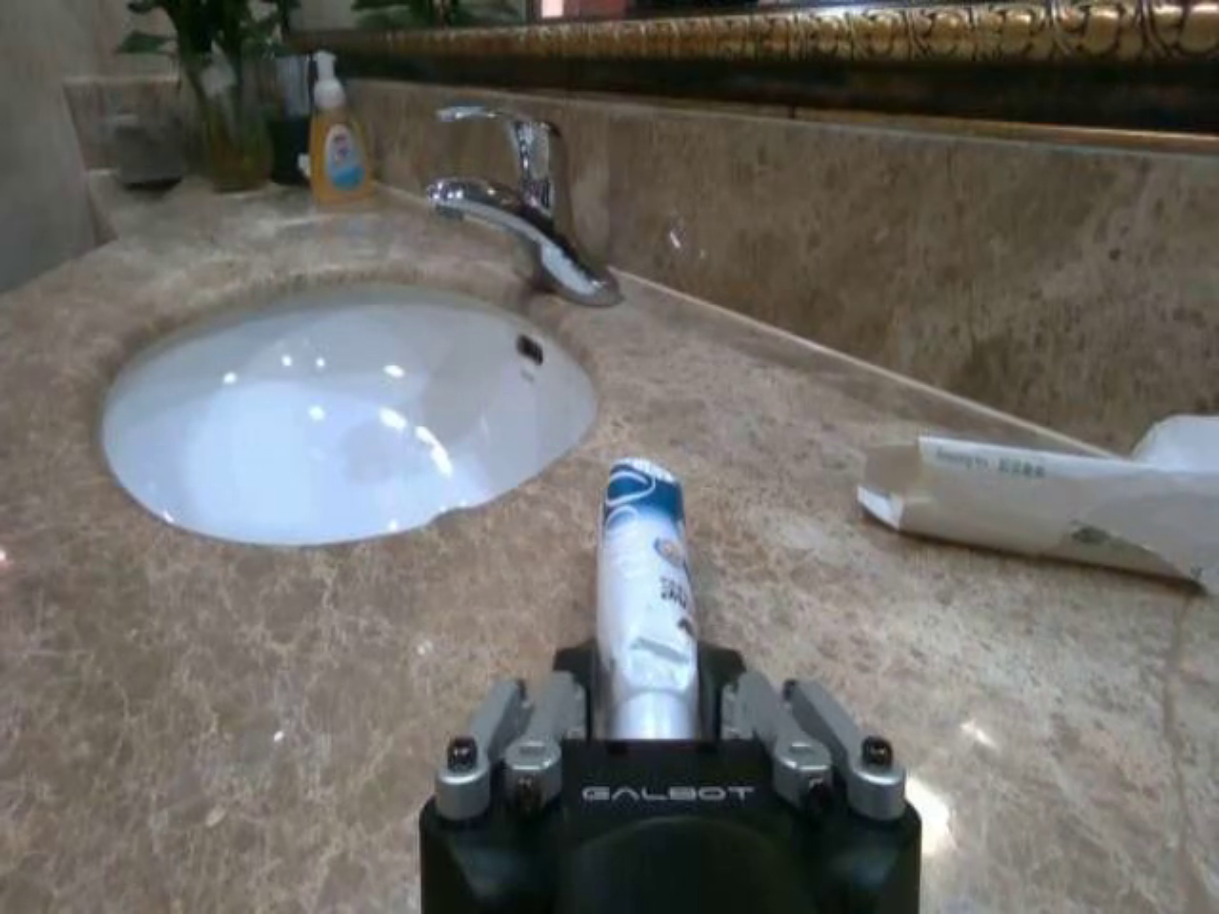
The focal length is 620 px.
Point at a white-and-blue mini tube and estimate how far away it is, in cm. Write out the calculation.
Position in the image: (642, 581)
Edges: (597, 598), (694, 598)
Size in pixels = 694 - 597 = 97 px
True size: about 3.5 cm
Depth = focal length * true size / size in pixels = 620 * 3.5 / 97 = 22.4 cm
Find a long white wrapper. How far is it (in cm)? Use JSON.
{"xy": [1039, 499], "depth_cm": 26.5}
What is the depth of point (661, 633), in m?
0.201
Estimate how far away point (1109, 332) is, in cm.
32.6
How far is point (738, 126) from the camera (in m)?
0.483
